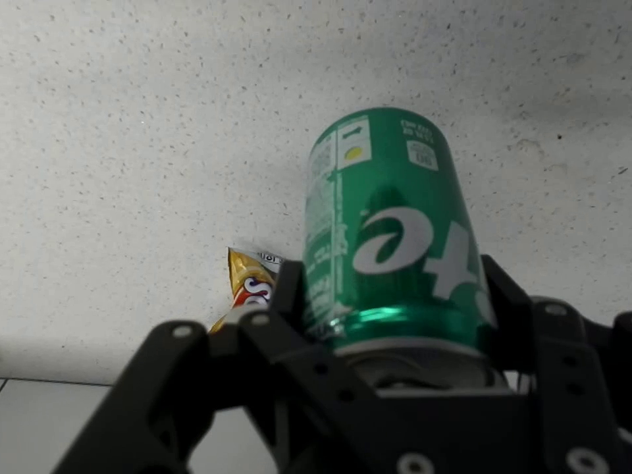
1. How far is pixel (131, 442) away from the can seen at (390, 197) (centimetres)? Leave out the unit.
9.8
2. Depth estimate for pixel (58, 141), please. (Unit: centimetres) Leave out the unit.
36.5
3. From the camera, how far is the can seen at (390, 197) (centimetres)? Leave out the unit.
14.9
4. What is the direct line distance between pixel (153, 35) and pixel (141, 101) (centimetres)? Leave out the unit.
4.9
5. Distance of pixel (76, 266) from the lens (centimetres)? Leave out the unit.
45.1
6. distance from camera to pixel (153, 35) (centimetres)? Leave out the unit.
30.8
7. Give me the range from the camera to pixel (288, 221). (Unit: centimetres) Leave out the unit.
39.9
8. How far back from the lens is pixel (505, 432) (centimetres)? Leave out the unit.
8.7
